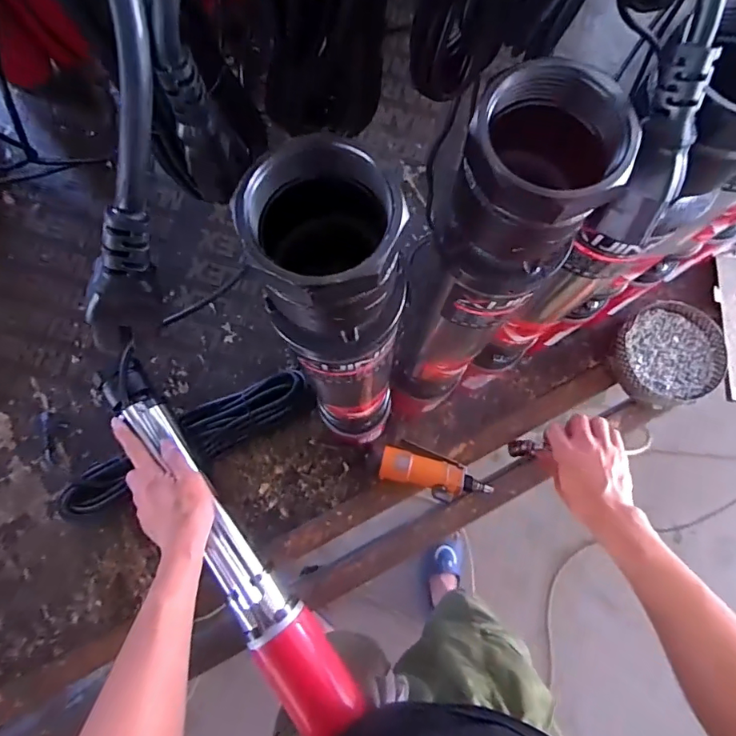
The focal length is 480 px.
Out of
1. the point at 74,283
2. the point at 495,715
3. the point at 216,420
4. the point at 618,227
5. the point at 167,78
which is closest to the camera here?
the point at 167,78

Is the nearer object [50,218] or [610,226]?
[610,226]

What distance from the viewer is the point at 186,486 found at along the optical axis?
0.52 meters

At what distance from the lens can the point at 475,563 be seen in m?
1.37

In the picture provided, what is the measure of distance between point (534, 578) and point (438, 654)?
0.83 m

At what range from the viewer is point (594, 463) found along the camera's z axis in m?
0.57

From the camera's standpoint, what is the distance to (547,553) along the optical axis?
1.38m

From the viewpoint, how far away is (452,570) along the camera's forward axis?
1.31 meters

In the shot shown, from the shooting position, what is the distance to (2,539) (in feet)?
2.08

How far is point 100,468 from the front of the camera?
1.997 ft

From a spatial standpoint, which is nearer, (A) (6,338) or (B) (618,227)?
(B) (618,227)

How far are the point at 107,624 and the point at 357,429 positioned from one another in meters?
0.42

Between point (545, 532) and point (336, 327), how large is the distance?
1369 mm

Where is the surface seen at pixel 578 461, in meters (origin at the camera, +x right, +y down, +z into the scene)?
(0.250, 0.111, 0.575)

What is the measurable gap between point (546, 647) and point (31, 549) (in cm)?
129.7

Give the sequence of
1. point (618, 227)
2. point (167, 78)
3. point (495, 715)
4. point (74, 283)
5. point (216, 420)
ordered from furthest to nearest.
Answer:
1. point (74, 283)
2. point (216, 420)
3. point (495, 715)
4. point (618, 227)
5. point (167, 78)

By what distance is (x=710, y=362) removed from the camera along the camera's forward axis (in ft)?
2.18

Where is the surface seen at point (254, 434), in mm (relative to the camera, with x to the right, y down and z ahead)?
(-153, 89, 655)

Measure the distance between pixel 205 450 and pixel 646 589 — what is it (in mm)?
513

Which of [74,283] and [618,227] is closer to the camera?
[618,227]

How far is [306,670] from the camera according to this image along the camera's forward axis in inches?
21.78

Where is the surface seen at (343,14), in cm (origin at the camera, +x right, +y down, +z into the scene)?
(-1.3, -19.0, 26.1)

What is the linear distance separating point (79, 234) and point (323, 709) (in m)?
0.72
